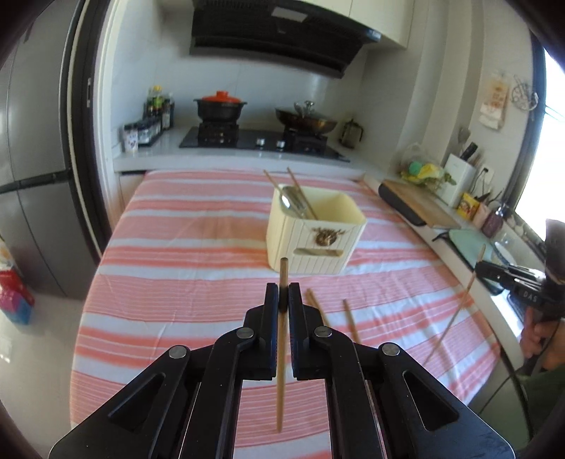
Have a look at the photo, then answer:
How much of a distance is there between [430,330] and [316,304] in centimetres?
25.8

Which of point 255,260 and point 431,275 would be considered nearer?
point 255,260

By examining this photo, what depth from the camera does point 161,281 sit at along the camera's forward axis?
0.331 metres

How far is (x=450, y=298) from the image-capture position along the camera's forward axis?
41.9 centimetres

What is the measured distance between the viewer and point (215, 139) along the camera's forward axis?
2.814 feet

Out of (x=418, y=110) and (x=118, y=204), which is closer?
(x=118, y=204)

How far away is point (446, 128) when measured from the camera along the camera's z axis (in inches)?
30.74

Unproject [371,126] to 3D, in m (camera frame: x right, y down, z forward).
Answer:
(0.543, -0.639, 1.109)

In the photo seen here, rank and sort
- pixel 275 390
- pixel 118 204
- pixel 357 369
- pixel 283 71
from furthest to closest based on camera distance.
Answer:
pixel 283 71, pixel 118 204, pixel 275 390, pixel 357 369

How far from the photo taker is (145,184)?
1.882 feet

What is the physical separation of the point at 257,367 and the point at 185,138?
0.979 meters

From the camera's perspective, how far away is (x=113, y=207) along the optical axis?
0.643 m

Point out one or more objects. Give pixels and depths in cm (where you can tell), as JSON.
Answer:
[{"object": "black pot", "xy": [220, 106], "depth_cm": 79.0}, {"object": "wok", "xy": [305, 120], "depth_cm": 87.3}, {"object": "cream utensil box", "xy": [314, 233], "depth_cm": 35.7}, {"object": "wooden chopstick", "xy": [281, 350]}]

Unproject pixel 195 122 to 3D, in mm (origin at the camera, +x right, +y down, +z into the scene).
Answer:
(-497, -646, 1082)

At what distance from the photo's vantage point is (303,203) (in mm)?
456

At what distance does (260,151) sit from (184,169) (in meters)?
0.303

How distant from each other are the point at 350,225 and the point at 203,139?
0.769m

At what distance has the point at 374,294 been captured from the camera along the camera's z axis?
403mm
